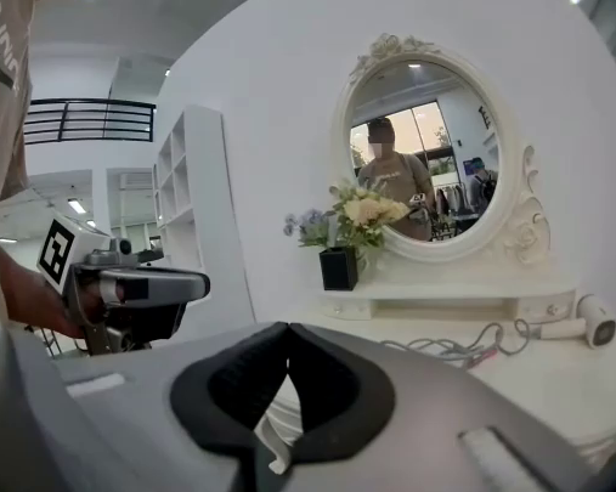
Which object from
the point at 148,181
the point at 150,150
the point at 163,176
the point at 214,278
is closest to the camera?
the point at 214,278

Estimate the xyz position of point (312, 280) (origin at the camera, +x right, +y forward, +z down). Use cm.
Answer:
(2.2, 79.2, 14.7)

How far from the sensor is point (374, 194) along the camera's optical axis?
0.50 metres

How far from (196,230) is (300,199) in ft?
1.97

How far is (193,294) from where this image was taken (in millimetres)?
153

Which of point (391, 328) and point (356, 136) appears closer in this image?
point (391, 328)

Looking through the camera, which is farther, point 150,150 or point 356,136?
point 150,150

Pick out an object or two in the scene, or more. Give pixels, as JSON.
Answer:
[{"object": "hair dryer", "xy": [582, 320]}, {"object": "oval mirror", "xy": [434, 159]}]

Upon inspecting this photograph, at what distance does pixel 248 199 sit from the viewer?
0.96 m

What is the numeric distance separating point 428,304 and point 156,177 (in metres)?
2.14

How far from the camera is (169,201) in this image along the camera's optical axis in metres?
1.24

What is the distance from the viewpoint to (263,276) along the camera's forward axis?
1016 mm

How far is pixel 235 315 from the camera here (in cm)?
105.6

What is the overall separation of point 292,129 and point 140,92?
15.208ft

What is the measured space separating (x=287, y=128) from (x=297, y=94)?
0.510ft

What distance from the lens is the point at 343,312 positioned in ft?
1.82

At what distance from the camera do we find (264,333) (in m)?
0.10

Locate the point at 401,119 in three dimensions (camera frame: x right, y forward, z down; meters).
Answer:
(0.312, 0.488, -0.399)
